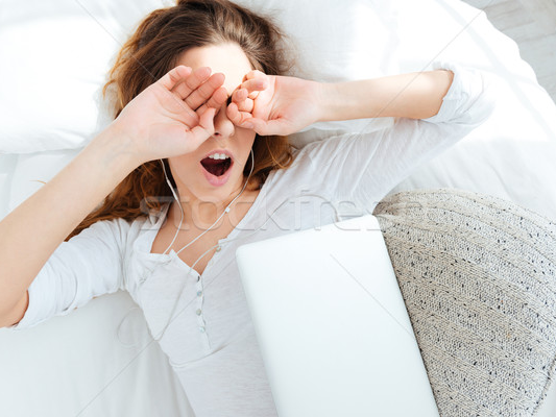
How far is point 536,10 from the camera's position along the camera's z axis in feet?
3.98

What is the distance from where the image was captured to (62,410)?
88cm

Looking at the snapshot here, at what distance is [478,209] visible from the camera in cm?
73

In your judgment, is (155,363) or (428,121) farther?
(155,363)

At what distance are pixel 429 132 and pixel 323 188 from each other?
0.76ft

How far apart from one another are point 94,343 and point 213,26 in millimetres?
733

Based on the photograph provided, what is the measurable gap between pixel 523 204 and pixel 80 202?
860 millimetres

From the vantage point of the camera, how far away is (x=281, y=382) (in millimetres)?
614

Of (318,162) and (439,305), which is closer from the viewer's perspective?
(439,305)

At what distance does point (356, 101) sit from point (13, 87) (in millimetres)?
757

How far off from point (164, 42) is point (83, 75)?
0.82 feet

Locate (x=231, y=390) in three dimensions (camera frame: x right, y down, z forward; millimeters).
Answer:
(-91, 354, 798)

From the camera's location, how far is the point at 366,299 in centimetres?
67

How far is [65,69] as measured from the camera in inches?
36.6

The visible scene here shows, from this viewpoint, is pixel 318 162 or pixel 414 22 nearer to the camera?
pixel 318 162

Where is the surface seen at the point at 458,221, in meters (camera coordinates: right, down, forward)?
(0.31, 0.02, 0.71)

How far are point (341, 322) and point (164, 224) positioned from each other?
48cm

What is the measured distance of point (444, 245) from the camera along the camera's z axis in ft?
2.29

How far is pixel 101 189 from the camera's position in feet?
2.16

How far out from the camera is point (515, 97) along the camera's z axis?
99 centimetres

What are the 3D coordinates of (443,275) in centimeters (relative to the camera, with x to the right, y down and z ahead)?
(28, 11, 69)

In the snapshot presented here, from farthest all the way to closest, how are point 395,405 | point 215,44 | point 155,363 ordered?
point 155,363
point 215,44
point 395,405

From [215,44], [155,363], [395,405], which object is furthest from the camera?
[155,363]
